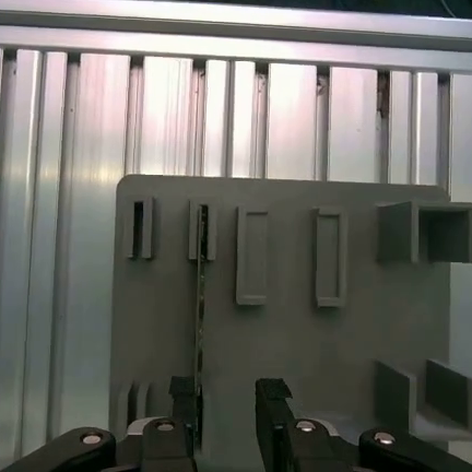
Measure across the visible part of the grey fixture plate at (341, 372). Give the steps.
Physical size ≈ 20.5 cm
Edges: (113, 325), (448, 332)
Size in pixels = √((448 - 113)² + (332 - 325)²) = 335 px
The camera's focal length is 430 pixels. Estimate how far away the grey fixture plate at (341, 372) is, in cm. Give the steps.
Depth = focal length × physical size / size in pixels = 430 × 20.5 / 335 = 26.3 cm
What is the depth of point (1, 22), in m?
0.27
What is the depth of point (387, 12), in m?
1.13
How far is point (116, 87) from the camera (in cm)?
27.2
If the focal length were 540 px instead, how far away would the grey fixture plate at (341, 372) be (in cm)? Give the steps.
Depth = focal length × physical size / size in pixels = 540 × 20.5 / 335 = 33.0 cm
